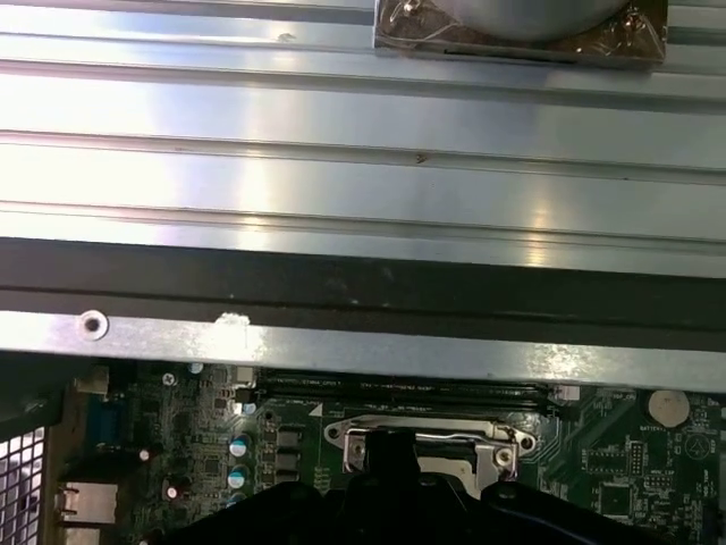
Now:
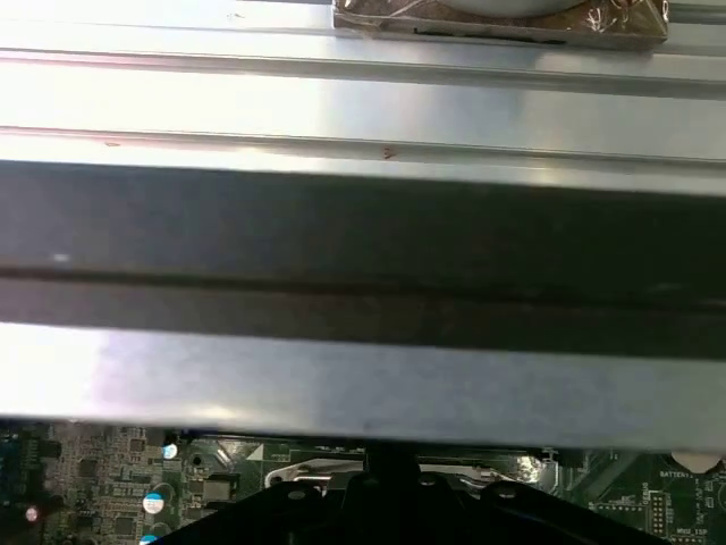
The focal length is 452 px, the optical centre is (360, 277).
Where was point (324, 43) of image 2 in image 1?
[366, 61]
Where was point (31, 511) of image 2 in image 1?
[143, 453]
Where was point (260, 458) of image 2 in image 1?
[319, 414]
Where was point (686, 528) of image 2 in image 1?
[658, 469]
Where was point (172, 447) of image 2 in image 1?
[252, 405]
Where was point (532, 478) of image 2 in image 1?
[537, 431]
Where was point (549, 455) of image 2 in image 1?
[552, 412]
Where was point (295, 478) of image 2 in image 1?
[348, 430]
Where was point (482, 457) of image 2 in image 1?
[498, 414]
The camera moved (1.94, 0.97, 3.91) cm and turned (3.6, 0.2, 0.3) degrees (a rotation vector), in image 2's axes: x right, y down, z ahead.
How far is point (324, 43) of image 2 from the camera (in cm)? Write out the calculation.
In image 1: (366, 61)
Lens distortion: small
With the camera's turn undone = (366, 61) rotated by (-3.6, -0.2, -0.3) degrees = (363, 95)
Shift in y = 95 - 43 = 52 px
Pixels from centre = 95 - 277 = -182 px
Depth = (focal length × move down - pixels from centre × move ahead) / shift = (452 × 0.97 - (-182) × 3.91) / 52 = (438.44 - (-711.62)) / 52 = 1150.06 / 52 = 22.1 cm
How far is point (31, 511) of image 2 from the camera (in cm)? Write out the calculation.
In image 1: (143, 453)
Lens distortion: small
With the camera's turn undone = (143, 453) rotated by (-3.6, -0.2, -0.3) degrees = (136, 488)
Shift in x = 136 - 31 = 105 px
Pixels from centre = 136 - 360 = -224 px
Depth = (focal length × move right - pixels from centre × move ahead) / shift = (452 × 1.94 - (-224) × 3.91) / 105 = (876.88 - (-875.84)) / 105 = 1752.72 / 105 = 16.7 cm
